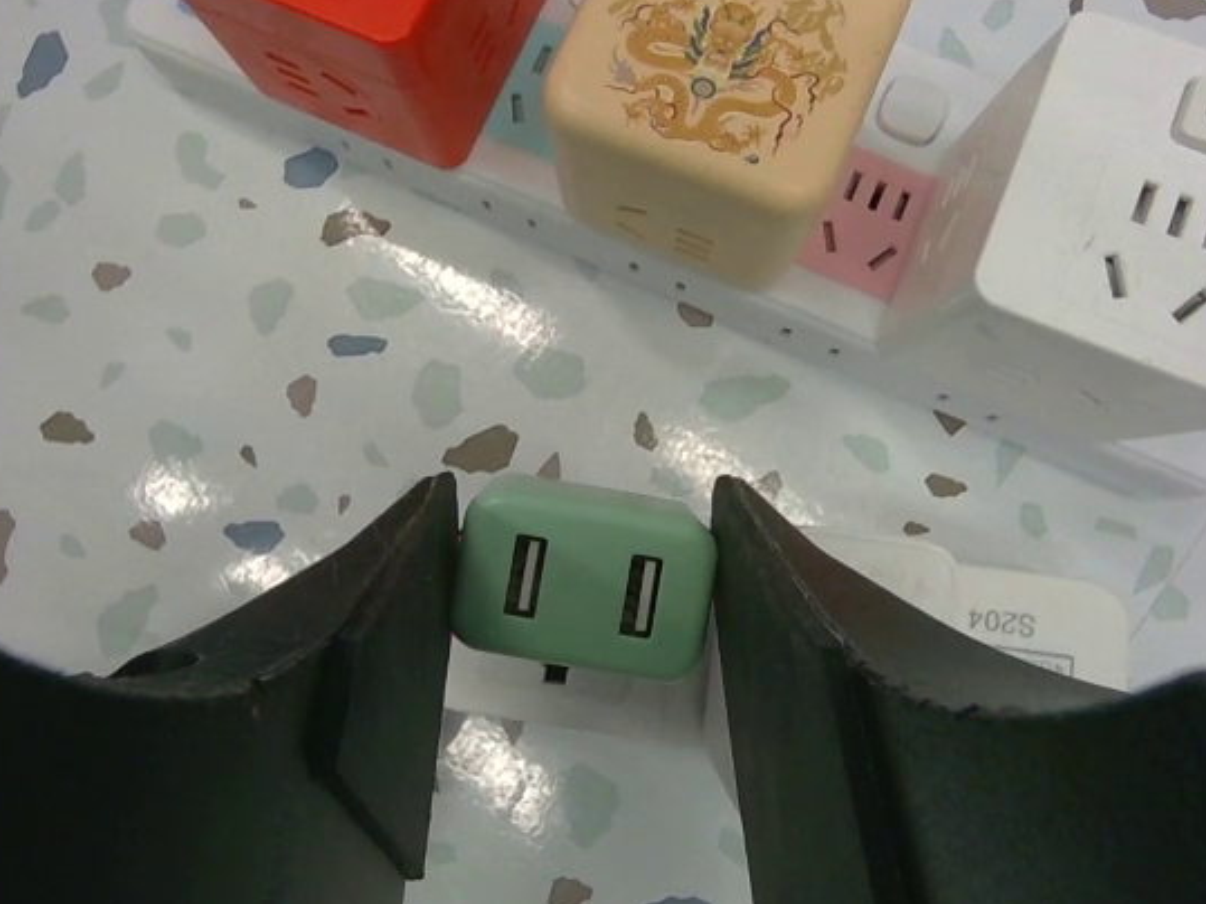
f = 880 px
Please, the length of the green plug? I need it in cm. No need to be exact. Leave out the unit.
4
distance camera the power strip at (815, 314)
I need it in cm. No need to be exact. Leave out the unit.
21
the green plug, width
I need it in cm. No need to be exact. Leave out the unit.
3
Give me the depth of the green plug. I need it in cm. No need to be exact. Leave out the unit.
13
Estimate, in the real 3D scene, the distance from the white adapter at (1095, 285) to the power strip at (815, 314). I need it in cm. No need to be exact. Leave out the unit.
7
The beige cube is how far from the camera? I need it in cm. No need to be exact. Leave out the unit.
16
